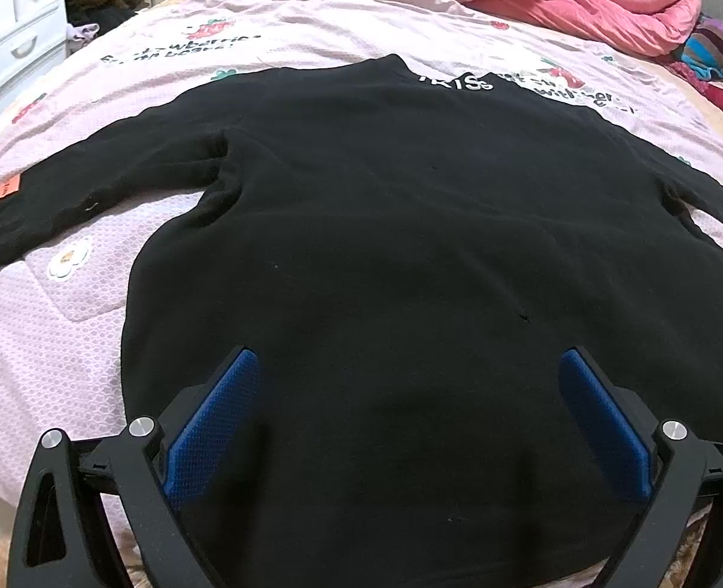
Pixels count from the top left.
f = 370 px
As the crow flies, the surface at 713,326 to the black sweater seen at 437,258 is 203 mm.
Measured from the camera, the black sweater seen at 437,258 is 186 mm away.
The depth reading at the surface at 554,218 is 224 mm.
